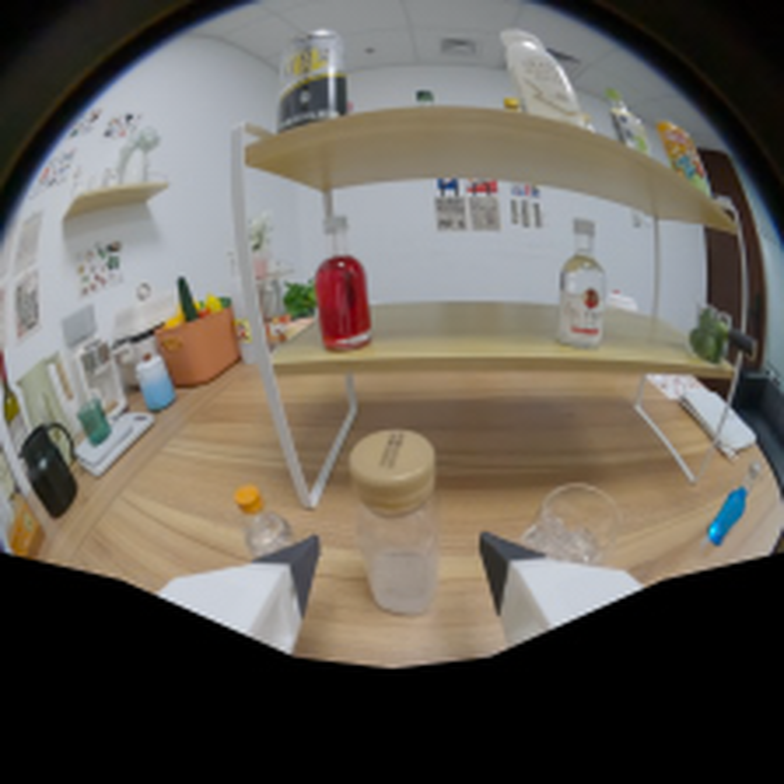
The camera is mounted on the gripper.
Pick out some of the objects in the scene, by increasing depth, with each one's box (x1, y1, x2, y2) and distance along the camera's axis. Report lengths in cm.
- clear jar with tan lid: [350, 430, 438, 616], 12.5 cm
- clear liquor bottle: [560, 217, 606, 350], 17.5 cm
- small bottle with orange cap: [234, 486, 294, 556], 18.4 cm
- clear glass bowl: [522, 483, 623, 567], 18.6 cm
- red liquid bottle: [315, 217, 371, 350], 20.0 cm
- blue plastic bottle: [136, 354, 175, 413], 48.6 cm
- orange basket: [154, 308, 242, 388], 57.1 cm

